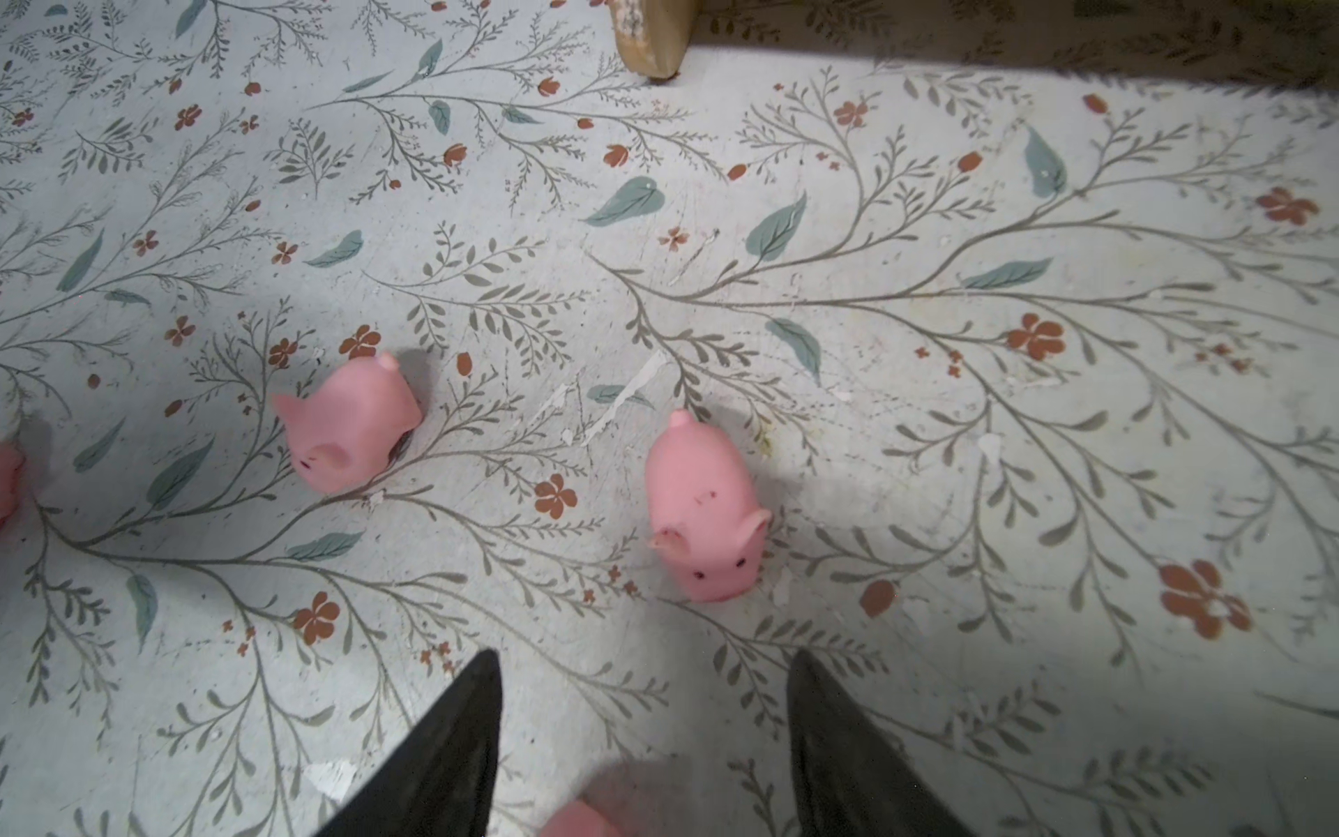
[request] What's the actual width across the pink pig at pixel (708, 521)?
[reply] 2.9cm
